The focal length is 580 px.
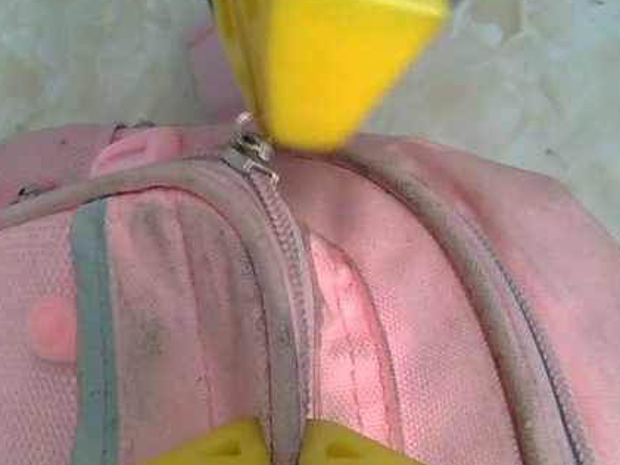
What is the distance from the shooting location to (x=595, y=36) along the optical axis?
0.27 meters

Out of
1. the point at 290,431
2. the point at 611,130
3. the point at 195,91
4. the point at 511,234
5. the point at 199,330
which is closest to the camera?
the point at 290,431

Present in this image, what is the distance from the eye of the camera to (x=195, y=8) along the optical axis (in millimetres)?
351

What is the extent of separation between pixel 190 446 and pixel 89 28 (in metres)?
0.36

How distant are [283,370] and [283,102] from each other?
0.05 m

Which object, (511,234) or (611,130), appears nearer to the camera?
(511,234)

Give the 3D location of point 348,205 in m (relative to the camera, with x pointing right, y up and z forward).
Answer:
(0.009, 0.006, 0.136)

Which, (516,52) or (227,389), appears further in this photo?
(516,52)

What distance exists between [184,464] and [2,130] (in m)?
0.35

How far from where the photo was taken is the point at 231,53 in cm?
12.9

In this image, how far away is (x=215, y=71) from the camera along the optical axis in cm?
32.6

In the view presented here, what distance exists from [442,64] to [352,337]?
212 millimetres

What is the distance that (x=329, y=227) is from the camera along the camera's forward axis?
0.13 meters

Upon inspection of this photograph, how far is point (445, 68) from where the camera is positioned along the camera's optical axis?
0.940 ft

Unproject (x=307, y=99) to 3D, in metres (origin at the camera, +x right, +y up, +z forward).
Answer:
(-0.001, 0.025, 0.109)

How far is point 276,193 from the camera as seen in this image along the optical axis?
0.349ft

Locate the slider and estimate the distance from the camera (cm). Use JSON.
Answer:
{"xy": [249, 153], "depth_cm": 12.0}

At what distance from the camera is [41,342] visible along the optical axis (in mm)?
113
